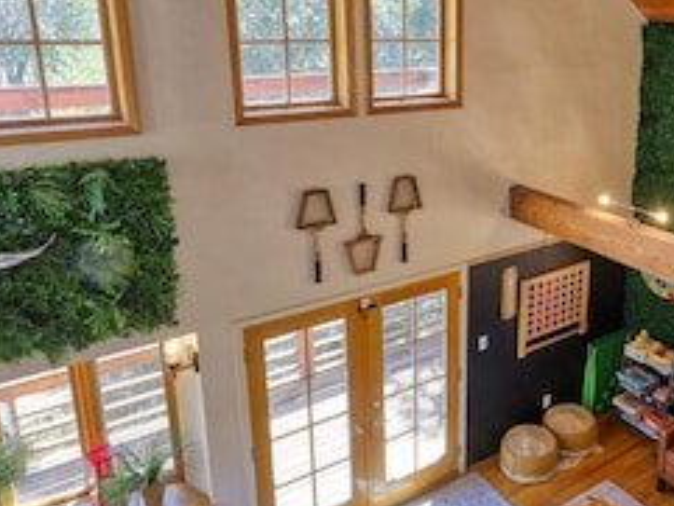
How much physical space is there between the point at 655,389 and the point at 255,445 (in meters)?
3.62

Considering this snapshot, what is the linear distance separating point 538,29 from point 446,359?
108 inches

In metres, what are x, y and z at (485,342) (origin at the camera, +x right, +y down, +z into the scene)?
(1.28, 0.74, 5.73)

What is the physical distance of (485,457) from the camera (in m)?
6.16

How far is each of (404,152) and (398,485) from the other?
9.06ft

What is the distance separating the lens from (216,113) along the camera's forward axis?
422cm

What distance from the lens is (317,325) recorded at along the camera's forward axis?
503cm

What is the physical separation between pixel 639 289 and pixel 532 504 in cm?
228

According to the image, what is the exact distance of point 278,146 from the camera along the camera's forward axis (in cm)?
443

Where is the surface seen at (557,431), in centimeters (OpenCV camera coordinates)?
(203, 161, 610)

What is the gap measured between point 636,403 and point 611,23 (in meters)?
3.54

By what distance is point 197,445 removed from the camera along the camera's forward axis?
16.5 feet

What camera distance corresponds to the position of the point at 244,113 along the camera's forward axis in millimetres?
4296

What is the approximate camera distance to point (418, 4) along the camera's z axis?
4.63m

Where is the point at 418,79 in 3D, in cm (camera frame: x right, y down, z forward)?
(61, -123, 480)

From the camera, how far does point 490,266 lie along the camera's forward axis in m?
5.50

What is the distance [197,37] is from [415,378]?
3.03 meters

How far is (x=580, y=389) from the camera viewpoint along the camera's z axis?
6507 mm
